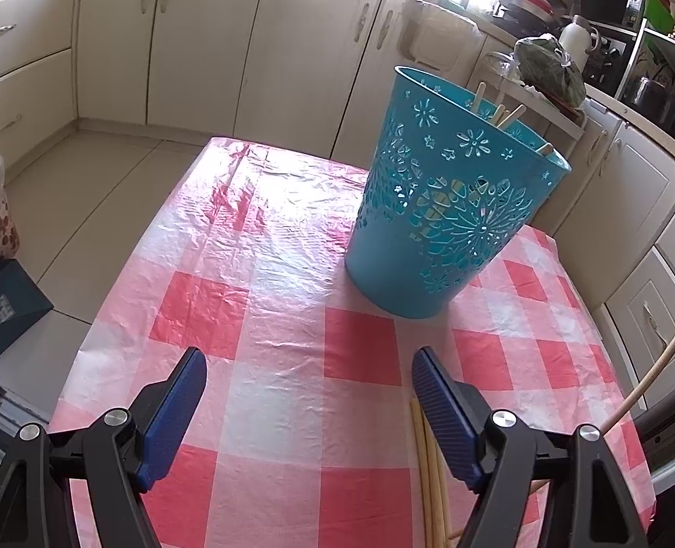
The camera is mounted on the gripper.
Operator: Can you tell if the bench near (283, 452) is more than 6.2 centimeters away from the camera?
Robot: yes
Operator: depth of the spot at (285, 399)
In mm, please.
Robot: ~177 millimeters
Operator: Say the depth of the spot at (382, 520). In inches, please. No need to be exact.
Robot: ~6 inches
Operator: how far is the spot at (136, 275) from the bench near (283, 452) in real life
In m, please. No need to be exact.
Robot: ~0.15 meters
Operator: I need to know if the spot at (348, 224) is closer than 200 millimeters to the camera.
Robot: no
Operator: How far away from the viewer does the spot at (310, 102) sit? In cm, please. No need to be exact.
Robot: ~101 centimeters
